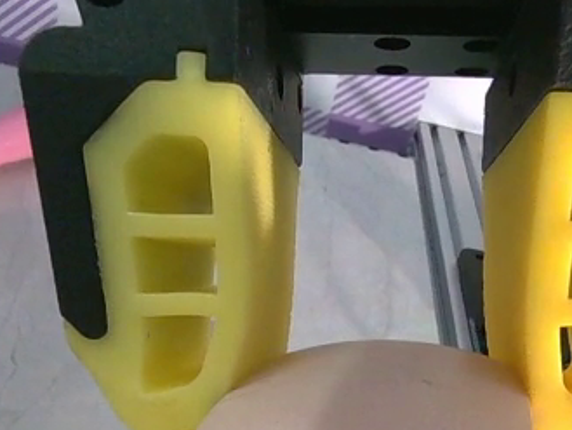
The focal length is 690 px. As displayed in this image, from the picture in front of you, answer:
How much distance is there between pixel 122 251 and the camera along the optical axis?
89mm

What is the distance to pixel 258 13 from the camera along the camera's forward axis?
9.4 cm

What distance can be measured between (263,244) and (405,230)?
18.15 inches

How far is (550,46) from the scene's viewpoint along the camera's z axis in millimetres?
79

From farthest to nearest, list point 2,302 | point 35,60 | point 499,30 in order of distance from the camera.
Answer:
1. point 2,302
2. point 499,30
3. point 35,60

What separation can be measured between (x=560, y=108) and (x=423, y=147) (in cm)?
59.5

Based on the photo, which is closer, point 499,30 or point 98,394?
point 499,30

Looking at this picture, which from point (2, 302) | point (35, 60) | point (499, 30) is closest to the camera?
point (35, 60)

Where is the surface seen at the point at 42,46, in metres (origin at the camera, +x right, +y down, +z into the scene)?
(-0.027, -0.019, 0.084)

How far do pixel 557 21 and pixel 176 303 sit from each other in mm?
57

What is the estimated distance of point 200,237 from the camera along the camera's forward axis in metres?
0.088

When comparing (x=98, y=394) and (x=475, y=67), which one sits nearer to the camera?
(x=475, y=67)

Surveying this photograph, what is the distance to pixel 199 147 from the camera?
8.9 cm

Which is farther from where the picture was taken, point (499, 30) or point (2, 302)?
point (2, 302)

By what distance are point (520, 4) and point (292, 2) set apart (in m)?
0.035

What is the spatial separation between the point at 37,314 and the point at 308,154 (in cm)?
28.0

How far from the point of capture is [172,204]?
9.5 centimetres

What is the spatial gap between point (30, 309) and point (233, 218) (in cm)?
34.9

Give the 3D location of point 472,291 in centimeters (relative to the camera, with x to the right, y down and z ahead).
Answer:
(13.6, 5.6, 48.7)

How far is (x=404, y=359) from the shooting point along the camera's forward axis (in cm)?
9.1

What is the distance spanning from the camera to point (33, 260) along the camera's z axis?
43.6 cm

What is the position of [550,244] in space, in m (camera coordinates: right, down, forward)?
(0.032, 0.003, 0.081)

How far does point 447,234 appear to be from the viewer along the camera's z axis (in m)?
0.547
